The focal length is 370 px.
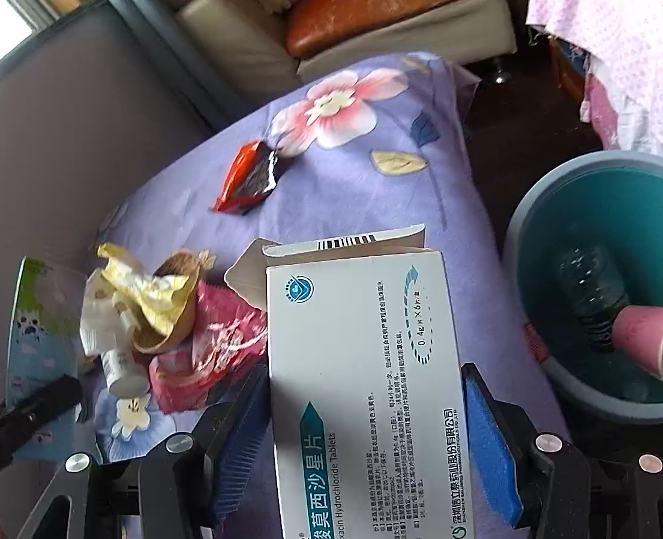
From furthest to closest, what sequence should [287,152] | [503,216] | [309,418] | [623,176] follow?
[503,216]
[287,152]
[623,176]
[309,418]

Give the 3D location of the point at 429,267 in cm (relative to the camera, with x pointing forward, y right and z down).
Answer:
(11.8, 3.2, -0.1)

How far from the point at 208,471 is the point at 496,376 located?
15.7 centimetres

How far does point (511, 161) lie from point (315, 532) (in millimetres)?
984

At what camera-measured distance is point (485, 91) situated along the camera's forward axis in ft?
3.355

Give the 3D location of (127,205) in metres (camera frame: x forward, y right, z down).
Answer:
(0.556, -0.349, -0.109)

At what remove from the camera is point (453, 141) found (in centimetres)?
31.4

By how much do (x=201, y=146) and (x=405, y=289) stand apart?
48.5 centimetres

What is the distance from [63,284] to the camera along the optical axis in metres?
0.181

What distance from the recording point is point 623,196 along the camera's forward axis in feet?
0.873

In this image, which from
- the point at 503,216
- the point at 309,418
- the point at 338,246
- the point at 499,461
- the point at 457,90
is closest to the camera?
the point at 499,461

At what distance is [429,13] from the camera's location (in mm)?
776

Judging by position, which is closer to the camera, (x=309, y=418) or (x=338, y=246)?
(x=309, y=418)

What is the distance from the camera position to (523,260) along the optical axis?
27.6cm

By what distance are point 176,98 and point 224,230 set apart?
3.025 ft

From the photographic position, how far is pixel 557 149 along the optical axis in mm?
806

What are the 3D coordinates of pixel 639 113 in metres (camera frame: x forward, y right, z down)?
(0.310, 0.378, -0.203)

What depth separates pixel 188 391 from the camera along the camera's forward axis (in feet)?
0.801

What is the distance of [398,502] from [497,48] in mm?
1150

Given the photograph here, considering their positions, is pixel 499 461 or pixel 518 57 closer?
pixel 499 461

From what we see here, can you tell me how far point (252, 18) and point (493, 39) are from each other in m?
0.688

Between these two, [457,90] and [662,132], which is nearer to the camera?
[662,132]

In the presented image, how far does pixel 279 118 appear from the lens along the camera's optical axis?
1.369 feet
